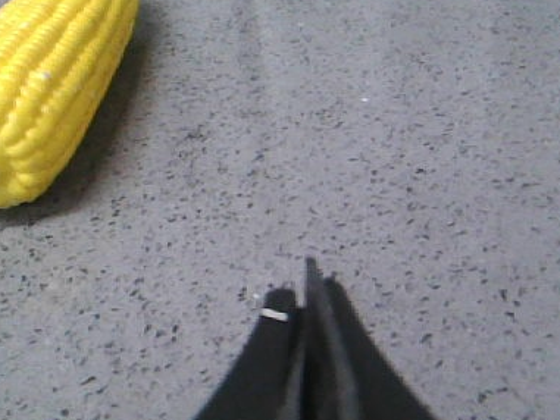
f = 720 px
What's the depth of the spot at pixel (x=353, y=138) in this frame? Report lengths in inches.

10.1 inches

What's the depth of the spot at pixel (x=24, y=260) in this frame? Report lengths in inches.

8.9 inches

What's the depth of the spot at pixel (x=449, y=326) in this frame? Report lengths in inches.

7.3 inches

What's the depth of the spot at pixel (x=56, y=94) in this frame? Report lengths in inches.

9.3 inches

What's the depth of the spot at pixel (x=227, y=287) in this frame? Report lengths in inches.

8.1 inches

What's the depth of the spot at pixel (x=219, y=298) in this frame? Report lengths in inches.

8.0 inches

